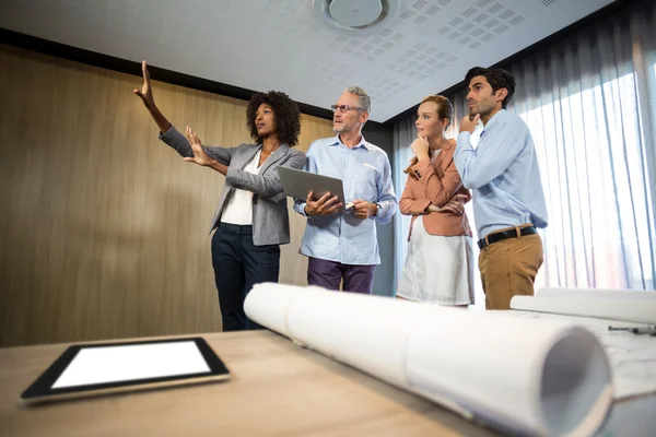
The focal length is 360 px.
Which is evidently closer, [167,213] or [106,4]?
[106,4]

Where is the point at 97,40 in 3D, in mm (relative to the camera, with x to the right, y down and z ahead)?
(-1594, -1230, 2520)

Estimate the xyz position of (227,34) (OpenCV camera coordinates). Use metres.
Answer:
(-0.66, -1.22, 2.41)

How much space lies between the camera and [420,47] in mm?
2520

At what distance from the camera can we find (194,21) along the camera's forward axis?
7.52 ft

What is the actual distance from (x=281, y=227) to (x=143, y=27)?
69.0 inches

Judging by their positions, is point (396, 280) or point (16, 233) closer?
point (16, 233)

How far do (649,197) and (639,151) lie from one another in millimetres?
271

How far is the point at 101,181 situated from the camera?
2.77 metres

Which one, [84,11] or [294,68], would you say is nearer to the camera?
[84,11]

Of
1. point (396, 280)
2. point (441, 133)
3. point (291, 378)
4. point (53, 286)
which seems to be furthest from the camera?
point (396, 280)

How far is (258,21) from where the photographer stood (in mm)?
2281

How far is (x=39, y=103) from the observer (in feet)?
8.59

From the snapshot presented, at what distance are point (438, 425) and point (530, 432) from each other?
2.9 inches

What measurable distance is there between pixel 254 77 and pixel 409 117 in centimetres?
163

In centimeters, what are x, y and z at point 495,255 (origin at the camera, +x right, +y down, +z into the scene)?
(63, 14, 136)

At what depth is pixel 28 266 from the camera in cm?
252

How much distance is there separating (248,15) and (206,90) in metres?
1.14

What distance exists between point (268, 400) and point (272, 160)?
1.53 meters

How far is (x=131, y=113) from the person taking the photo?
2900 millimetres

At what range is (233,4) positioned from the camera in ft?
7.02

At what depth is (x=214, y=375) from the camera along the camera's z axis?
376mm

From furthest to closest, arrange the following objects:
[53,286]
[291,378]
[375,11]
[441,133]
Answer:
[53,286] → [375,11] → [441,133] → [291,378]
